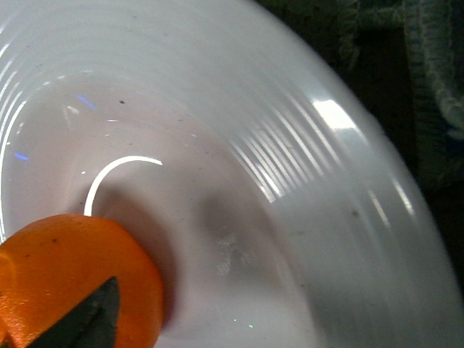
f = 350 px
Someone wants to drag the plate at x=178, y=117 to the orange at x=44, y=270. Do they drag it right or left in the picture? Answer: left
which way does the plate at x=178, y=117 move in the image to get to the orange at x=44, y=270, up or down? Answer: down
